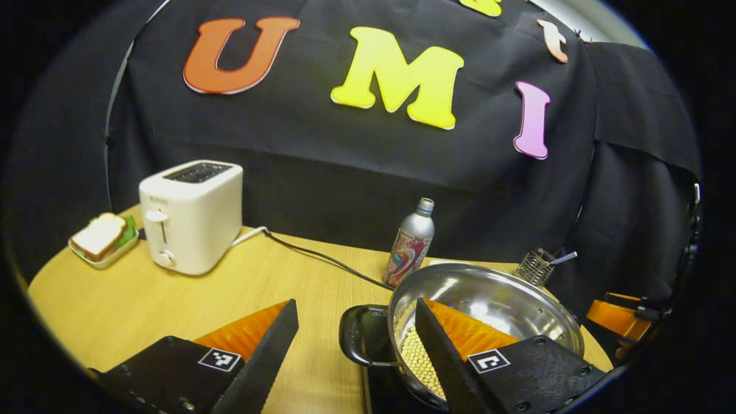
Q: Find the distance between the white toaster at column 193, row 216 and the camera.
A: around 25.0 centimetres
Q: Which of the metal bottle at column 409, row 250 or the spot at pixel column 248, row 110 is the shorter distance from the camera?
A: the metal bottle at column 409, row 250
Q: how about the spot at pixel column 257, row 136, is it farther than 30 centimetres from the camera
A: yep
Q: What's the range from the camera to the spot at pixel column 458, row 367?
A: around 6.5 centimetres
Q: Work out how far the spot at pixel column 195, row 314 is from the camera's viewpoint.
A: around 21.5 centimetres
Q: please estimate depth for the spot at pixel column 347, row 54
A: around 47.6 centimetres
